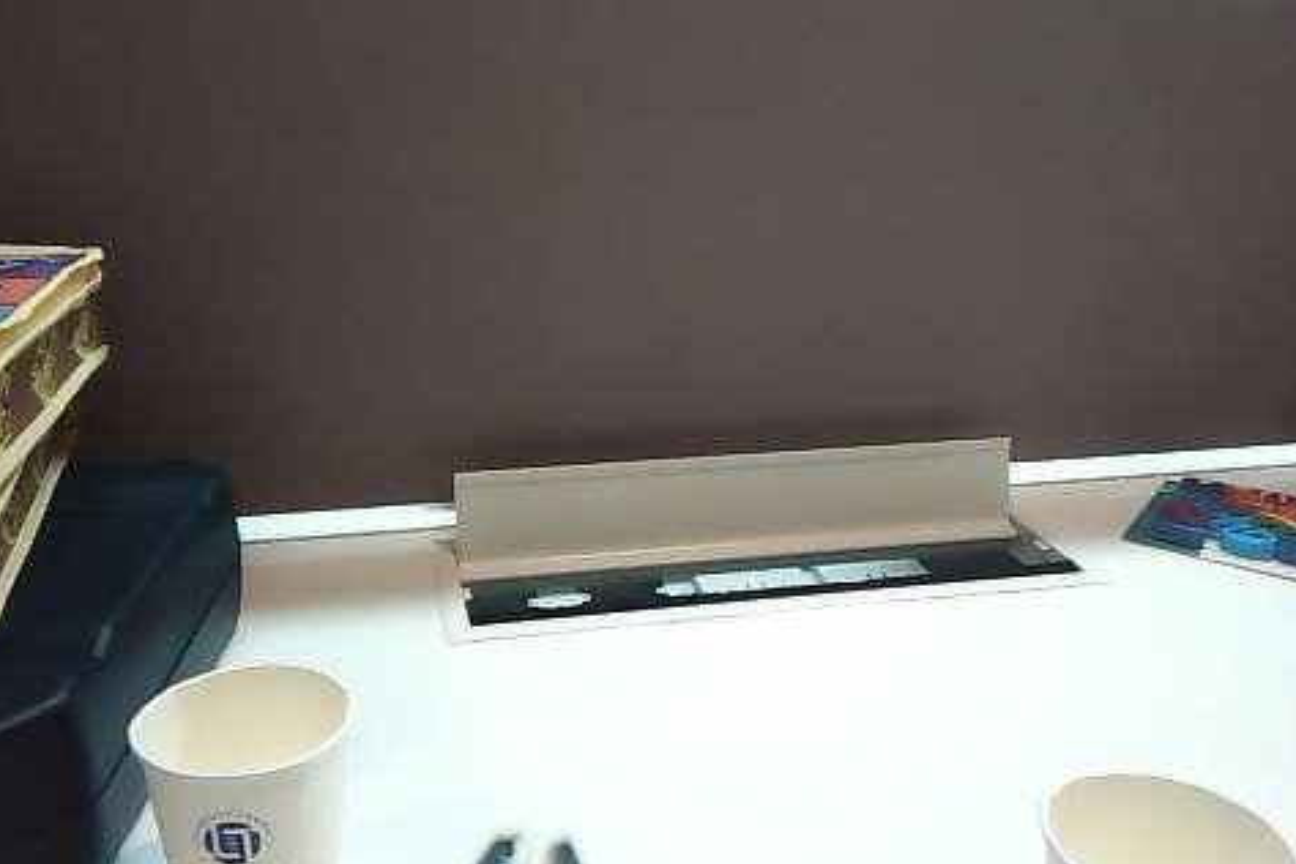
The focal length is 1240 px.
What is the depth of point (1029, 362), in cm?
84.7
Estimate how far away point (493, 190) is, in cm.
72.9
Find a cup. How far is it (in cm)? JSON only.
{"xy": [239, 747], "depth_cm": 45.9}
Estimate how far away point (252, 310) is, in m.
0.722
